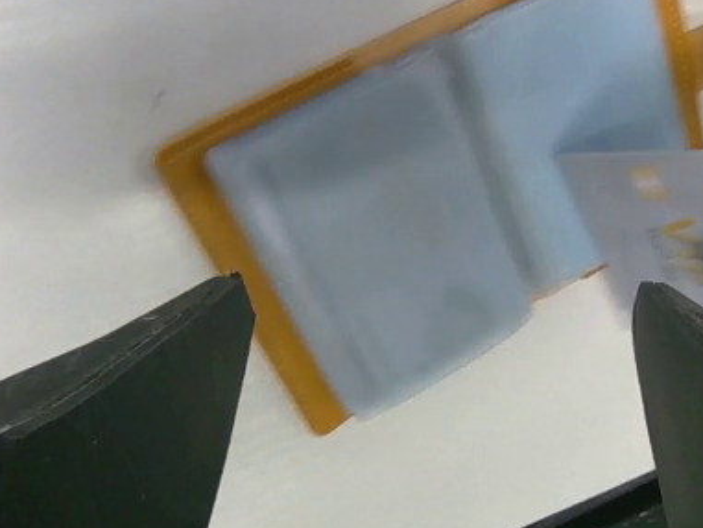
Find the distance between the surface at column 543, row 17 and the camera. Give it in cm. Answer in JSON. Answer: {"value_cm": 21.5}
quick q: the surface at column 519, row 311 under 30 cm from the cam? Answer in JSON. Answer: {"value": true}
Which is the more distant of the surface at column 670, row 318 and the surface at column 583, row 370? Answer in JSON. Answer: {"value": "surface at column 583, row 370"}
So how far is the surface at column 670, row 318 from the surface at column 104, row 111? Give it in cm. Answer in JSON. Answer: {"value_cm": 14.5}
